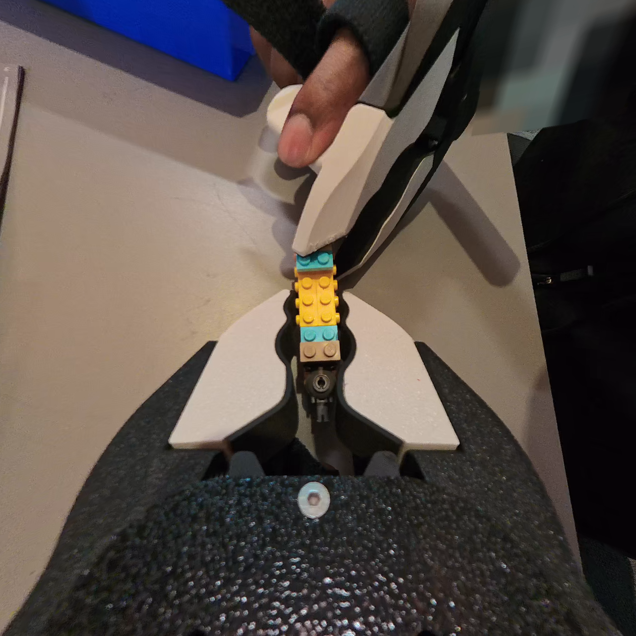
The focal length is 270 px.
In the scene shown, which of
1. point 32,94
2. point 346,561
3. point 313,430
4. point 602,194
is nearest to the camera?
point 346,561

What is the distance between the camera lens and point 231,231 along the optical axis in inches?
6.52

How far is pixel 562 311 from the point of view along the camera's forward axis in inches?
8.02

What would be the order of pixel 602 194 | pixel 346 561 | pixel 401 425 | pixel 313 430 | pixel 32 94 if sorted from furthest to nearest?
1. pixel 602 194
2. pixel 32 94
3. pixel 313 430
4. pixel 401 425
5. pixel 346 561

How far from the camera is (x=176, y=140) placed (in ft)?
0.580

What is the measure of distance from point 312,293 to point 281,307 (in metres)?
0.017

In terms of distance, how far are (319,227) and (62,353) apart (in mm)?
137

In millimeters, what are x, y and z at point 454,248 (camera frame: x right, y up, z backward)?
(100, 51, -196)

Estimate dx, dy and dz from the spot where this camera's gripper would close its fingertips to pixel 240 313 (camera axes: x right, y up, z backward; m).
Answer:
(-0.043, -0.009, -0.009)

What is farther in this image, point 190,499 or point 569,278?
point 569,278

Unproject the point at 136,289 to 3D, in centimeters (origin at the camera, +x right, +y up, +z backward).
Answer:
(-9.8, 1.5, -14.4)

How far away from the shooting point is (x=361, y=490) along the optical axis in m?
0.050

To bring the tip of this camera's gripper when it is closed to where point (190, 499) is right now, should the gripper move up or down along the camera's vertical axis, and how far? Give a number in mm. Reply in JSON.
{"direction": "down", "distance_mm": 44}

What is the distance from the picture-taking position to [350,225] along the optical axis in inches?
4.33

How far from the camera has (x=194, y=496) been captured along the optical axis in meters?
0.049

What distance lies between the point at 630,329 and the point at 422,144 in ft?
0.572

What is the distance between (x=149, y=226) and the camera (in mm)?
156

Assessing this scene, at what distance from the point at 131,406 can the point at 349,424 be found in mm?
115

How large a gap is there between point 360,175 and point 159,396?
97mm

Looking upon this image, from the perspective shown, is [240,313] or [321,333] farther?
[240,313]

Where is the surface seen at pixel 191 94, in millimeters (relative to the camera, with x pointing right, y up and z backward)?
(-90, 160, -190)

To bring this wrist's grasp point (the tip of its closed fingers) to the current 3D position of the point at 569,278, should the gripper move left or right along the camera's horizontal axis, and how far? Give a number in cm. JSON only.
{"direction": "right", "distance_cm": 19.3}

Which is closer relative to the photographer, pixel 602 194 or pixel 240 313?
pixel 240 313

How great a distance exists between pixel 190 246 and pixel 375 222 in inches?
4.26

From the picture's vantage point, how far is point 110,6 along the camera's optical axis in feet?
0.578

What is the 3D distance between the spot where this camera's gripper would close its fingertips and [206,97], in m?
0.174

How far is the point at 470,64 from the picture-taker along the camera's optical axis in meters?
0.109
